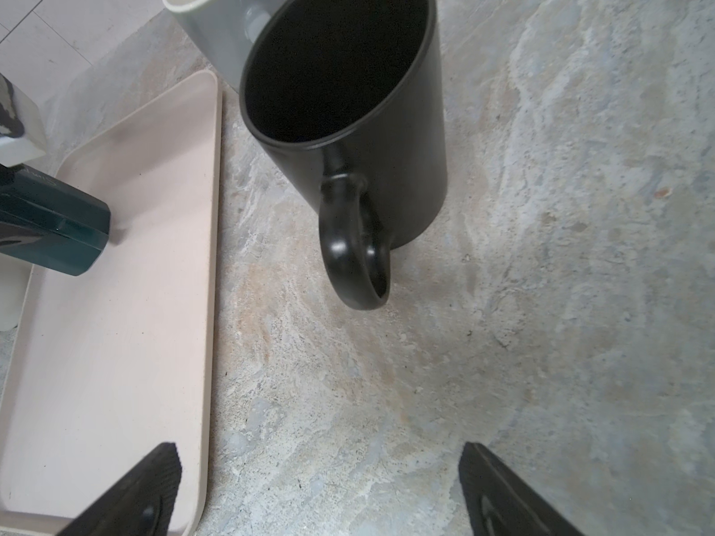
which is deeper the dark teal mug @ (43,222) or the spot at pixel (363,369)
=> dark teal mug @ (43,222)
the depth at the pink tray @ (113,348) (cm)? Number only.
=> 24.4
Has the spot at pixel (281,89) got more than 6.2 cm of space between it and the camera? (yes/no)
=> Yes.
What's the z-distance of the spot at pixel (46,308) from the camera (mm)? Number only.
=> 296
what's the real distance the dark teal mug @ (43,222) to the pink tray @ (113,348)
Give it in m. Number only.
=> 0.119
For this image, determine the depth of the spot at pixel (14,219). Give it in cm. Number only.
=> 21.6
